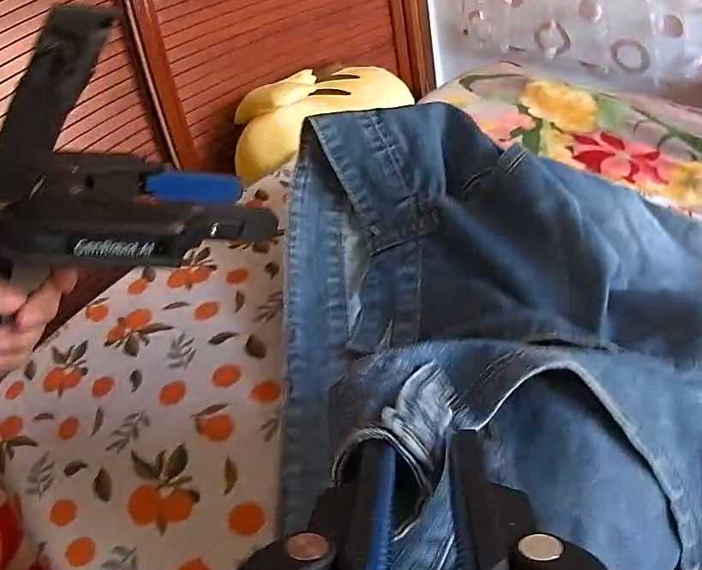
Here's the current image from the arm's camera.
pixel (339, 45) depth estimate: 43.2 in.
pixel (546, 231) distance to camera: 13.1 in.
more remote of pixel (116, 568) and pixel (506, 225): Pixel (506, 225).
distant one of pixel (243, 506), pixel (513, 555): Pixel (243, 506).
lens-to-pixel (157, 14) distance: 29.7 in.
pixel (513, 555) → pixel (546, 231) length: 11.5 in.
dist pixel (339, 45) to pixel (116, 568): 43.2 in.
